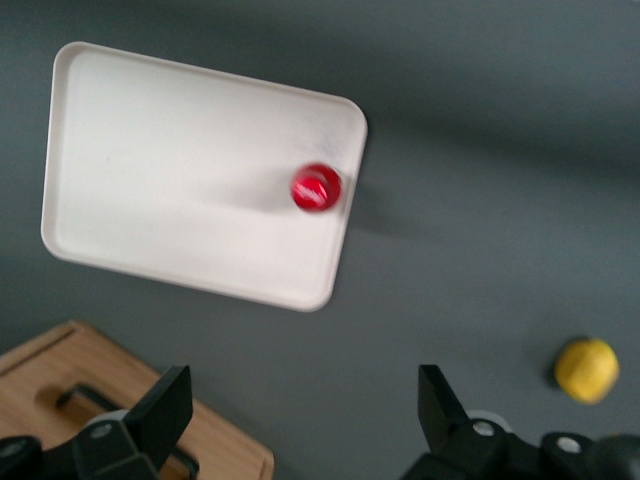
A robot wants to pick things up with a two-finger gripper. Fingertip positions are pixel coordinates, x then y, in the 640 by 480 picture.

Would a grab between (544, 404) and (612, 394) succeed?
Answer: No

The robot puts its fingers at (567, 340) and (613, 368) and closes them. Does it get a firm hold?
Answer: Yes

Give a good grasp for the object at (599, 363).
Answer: [[563, 394], [611, 344]]

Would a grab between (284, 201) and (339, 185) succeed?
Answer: Yes

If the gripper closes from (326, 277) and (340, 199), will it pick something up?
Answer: No

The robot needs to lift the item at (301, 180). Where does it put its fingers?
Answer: [[285, 175], [338, 213]]

